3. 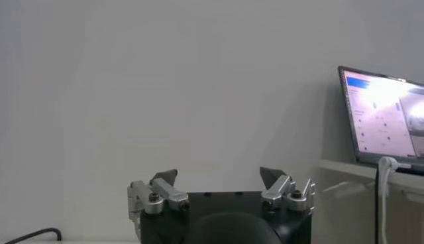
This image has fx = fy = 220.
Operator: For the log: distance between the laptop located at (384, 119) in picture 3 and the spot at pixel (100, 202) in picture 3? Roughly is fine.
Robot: 70 centimetres
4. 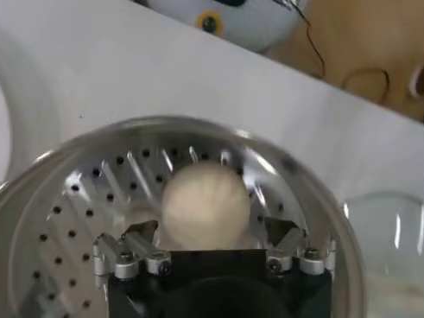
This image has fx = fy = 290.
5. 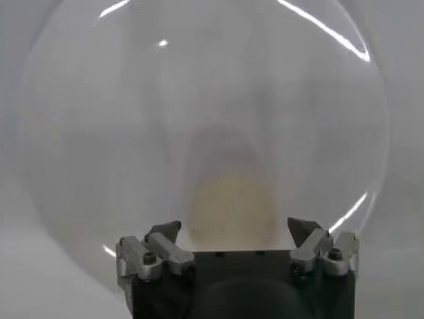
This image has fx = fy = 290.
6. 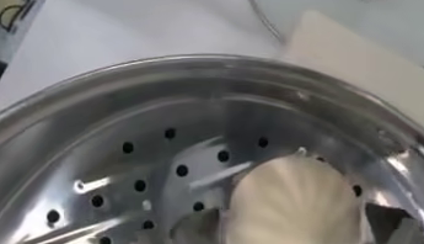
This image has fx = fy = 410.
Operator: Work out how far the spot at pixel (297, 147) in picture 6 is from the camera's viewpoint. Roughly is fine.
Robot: 24 centimetres
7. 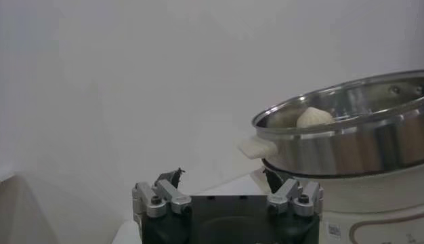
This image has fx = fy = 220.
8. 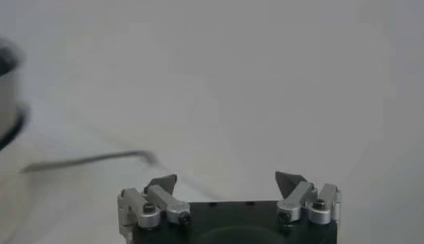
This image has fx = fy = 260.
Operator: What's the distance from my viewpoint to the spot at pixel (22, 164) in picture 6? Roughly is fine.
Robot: 22 centimetres
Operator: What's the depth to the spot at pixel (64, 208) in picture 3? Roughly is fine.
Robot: 45 centimetres
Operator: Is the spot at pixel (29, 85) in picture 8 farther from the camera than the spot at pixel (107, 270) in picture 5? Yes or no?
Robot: Yes
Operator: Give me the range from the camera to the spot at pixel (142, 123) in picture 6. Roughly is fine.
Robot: 24 centimetres
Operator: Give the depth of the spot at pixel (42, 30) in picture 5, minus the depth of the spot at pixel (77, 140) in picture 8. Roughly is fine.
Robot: -31 centimetres
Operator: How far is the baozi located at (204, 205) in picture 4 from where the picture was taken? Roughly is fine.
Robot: 22 centimetres
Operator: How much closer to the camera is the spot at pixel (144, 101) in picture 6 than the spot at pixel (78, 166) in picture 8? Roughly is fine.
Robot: 27 centimetres
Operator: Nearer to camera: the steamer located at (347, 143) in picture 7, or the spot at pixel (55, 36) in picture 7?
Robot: The steamer located at (347, 143) in picture 7
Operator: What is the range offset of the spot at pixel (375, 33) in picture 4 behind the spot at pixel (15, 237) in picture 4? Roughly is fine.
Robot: 86 centimetres
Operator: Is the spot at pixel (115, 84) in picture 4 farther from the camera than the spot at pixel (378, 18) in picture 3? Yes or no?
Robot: No
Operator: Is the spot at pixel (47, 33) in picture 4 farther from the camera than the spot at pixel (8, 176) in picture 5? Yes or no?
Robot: Yes
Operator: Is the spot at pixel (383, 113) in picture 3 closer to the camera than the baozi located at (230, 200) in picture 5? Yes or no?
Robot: No
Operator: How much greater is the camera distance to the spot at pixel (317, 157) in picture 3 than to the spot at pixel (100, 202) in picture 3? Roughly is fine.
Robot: 11 centimetres
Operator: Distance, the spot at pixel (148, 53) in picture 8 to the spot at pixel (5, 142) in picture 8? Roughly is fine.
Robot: 26 centimetres
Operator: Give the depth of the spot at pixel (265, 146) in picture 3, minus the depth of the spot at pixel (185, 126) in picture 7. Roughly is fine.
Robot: -13 centimetres
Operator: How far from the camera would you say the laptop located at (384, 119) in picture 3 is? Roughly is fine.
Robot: 54 centimetres
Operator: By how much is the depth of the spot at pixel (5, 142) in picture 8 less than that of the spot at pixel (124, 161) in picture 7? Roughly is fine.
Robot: 38 centimetres
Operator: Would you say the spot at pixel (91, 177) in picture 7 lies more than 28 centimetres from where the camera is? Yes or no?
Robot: Yes
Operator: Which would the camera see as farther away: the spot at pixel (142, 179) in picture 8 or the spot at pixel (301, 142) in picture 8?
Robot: The spot at pixel (142, 179) in picture 8
